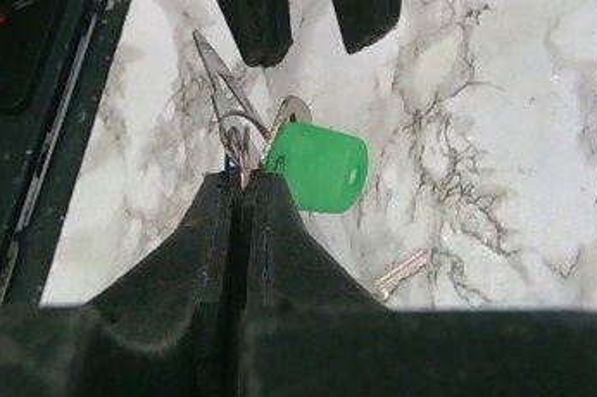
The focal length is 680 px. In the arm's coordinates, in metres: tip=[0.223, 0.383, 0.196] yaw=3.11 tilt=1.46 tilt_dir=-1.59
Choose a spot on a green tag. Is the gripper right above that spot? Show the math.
Green tag: at (321, 164)
Going straight down, the gripper lands at: (318, 370)
Error right in the picture ≈ 0.015 m
Error up in the picture ≈ 0.013 m
Picture right, in the arm's axes = (cos(yaw), sin(yaw)) = (cos(3.11), sin(3.11)) = (-1.000, 0.032)
Picture up, in the arm's axes = (-sin(yaw), cos(yaw)) = (-0.032, -1.000)
Move = error right × picture right + error up × picture up = 0.015 × (-1.000, 0.032) + 0.013 × (-0.032, -1.000) = (-0.015, -0.013) m
Goal = tip + move = (0.223, 0.383) + (-0.015, -0.013) = (0.208, 0.370) m
Length of the move = √((-0.015)² + (-0.013)²) = 0.01985 m
Lined up (within 0.02 m)? 0.01985 < 0.02, so yes
